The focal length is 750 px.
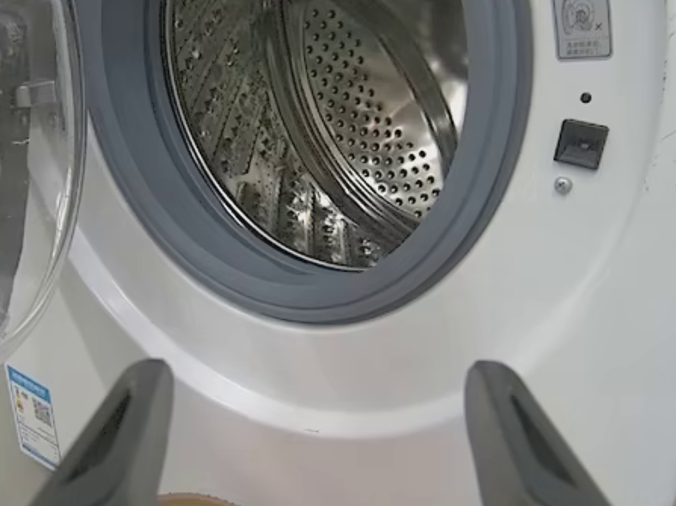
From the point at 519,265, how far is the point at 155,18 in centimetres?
32.9

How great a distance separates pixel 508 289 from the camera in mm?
416

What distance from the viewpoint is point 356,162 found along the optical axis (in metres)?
0.81

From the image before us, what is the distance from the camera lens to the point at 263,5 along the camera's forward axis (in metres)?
0.75

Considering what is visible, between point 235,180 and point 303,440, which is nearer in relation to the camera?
point 303,440

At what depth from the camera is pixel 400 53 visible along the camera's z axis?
2.394 ft

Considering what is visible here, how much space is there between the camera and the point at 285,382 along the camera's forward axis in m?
0.53

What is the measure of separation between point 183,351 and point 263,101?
0.31m

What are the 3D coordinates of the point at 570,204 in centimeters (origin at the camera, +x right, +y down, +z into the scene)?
(11.6, -2.4, 38.1)

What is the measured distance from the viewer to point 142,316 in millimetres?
585

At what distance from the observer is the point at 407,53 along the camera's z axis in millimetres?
725

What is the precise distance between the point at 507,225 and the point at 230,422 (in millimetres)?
264

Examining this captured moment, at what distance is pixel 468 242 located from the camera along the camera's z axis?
42.3 centimetres

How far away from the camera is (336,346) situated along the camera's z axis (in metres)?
0.50

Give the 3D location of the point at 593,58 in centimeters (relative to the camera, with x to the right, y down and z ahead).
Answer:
(11.8, -9.0, 35.2)

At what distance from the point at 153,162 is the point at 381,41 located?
0.952ft

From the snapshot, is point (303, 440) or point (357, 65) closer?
point (303, 440)

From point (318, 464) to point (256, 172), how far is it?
343 mm

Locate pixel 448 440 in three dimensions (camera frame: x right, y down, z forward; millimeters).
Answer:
(65, 112, 447)

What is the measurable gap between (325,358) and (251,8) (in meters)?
0.40
